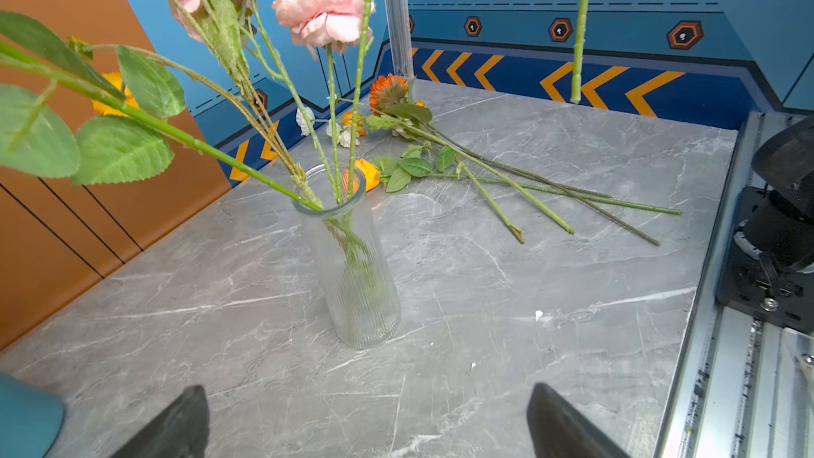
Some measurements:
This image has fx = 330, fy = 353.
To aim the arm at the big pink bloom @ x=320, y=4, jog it 3.2 centimeters to the left and 10.8 centimeters up.
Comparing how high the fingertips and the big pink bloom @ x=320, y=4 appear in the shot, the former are lower.
